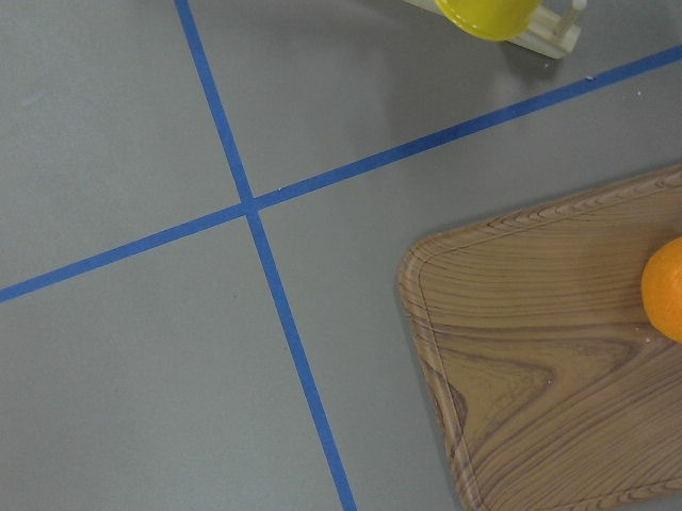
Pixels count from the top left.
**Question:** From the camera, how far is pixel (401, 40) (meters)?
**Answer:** 0.369 m

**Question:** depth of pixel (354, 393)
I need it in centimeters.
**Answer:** 37.4 cm

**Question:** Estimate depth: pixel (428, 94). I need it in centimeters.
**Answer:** 36.8 cm

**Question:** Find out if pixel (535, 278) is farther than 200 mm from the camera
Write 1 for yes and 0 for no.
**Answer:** 1

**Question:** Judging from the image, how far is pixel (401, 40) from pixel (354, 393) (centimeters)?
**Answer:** 26.7 cm

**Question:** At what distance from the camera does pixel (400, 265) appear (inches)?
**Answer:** 14.3 in

